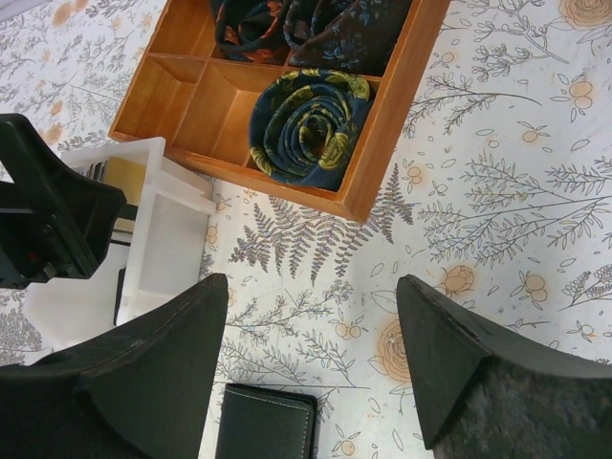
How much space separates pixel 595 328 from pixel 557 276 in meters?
0.034

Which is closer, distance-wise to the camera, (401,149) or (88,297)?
(401,149)

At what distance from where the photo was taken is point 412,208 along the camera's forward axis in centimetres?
29.4

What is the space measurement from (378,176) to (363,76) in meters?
0.070

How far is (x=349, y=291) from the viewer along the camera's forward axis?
29.9 cm

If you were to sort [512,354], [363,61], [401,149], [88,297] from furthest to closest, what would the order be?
[88,297] → [401,149] → [363,61] → [512,354]

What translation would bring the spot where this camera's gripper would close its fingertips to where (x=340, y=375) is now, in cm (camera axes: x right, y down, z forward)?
(2.2, 8.2, 13.7)

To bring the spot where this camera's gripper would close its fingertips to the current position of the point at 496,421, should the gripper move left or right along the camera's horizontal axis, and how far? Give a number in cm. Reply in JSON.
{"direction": "right", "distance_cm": 3.0}

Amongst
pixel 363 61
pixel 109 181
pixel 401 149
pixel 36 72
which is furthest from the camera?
pixel 36 72

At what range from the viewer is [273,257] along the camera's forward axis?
1.100ft

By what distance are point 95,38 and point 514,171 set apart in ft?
1.752

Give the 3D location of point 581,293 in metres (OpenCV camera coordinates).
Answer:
(0.161, 0.037, 0.236)

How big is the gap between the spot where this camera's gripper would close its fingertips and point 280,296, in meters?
0.178

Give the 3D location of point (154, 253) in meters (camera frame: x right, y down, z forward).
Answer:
(-0.113, 0.018, 0.310)

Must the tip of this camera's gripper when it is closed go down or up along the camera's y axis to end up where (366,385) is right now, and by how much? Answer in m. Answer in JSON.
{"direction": "down", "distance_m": 0.086}

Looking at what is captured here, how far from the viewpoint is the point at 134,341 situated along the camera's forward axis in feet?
0.279

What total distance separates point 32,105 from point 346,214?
51.3 cm

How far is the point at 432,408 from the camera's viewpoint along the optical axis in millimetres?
106

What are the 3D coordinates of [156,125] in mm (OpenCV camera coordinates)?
(-154, -107, 429)

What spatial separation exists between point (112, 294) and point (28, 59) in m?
0.430

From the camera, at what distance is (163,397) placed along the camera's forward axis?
8.9 cm

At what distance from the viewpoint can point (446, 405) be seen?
3.71 inches

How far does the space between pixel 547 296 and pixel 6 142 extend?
1.009ft

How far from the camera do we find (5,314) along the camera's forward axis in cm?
47.7

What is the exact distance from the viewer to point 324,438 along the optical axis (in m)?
0.280

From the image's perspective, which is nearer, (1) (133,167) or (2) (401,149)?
(2) (401,149)

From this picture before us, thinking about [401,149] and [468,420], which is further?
[401,149]
